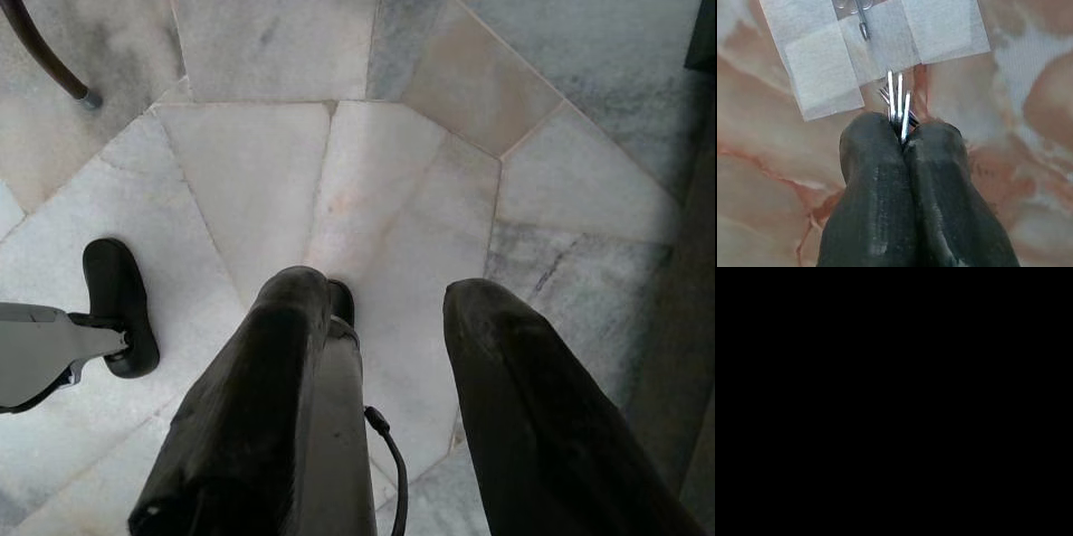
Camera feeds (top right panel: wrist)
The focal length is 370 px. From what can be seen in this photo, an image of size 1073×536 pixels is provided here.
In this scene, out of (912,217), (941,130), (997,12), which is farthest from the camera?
(997,12)

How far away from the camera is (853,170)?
3.25 inches

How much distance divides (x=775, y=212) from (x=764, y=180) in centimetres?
2.2

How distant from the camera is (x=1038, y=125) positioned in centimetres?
19.9

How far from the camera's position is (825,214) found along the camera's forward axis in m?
0.218

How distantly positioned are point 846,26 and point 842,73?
0.024 m

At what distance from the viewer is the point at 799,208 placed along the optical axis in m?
0.216

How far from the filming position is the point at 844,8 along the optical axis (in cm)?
17.8

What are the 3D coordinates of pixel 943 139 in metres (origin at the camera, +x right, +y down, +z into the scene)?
(0.012, 0.002, 0.091)

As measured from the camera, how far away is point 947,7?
0.585 ft

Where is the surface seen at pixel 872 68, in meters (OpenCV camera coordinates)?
(-0.012, -0.034, 0.188)

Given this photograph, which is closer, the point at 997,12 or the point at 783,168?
the point at 997,12

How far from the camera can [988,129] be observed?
200 millimetres

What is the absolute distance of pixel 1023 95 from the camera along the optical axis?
19.3 centimetres

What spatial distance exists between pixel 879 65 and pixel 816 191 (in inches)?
3.26

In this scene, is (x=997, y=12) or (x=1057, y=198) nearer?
(x=997, y=12)

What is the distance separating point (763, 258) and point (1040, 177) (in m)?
0.176

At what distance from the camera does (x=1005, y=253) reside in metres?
0.063

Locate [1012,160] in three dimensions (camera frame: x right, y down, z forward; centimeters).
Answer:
(6.6, 1.5, 20.6)

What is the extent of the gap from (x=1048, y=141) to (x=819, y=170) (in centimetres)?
12.9

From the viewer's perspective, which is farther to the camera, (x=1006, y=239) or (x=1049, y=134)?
(x=1049, y=134)

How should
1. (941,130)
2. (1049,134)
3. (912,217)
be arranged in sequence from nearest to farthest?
(912,217) < (941,130) < (1049,134)

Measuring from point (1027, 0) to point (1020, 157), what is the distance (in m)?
0.083
